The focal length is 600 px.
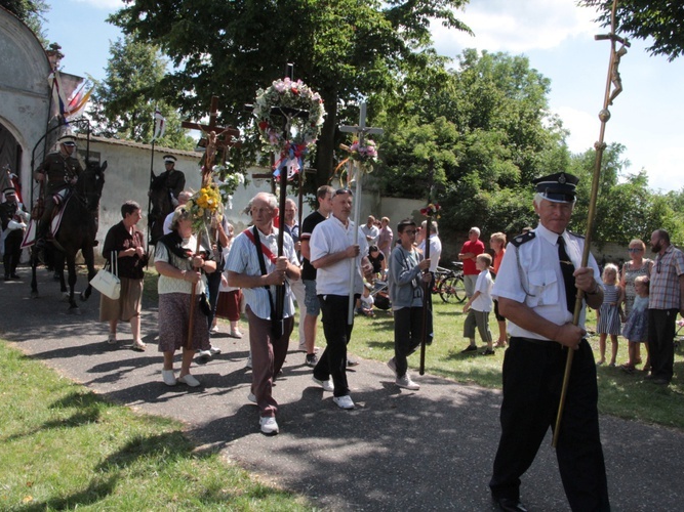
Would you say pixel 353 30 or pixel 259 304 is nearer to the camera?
pixel 259 304

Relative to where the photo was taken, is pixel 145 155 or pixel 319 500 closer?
pixel 319 500

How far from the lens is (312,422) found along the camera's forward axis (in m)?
5.75

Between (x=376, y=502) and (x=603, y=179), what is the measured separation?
93.8 ft

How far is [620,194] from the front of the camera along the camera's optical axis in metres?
27.4

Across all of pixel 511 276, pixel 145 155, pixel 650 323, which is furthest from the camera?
pixel 145 155

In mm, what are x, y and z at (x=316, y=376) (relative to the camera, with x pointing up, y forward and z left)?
(-1369, 6864, 291)

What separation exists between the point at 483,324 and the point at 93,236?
7.30 m

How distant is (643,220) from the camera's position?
27621mm

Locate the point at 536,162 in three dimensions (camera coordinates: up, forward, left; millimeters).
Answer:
(5618, 36010, -11667)

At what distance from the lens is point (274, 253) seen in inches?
228

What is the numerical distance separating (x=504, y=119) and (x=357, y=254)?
33.8 meters

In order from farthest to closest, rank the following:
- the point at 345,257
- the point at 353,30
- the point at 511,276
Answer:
the point at 353,30
the point at 345,257
the point at 511,276

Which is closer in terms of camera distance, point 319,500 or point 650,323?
point 319,500

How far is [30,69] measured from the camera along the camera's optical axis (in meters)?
17.4

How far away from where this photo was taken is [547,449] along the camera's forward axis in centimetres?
531

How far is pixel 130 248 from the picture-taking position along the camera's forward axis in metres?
8.27

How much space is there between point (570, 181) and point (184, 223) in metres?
4.23

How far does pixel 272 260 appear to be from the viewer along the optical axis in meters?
5.72

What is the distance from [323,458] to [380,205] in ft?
92.0

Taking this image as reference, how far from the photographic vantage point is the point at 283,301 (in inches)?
222

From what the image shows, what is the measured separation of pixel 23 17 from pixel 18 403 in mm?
25930

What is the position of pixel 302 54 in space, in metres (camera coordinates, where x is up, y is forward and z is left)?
(5.28, 15.83, 1.05)
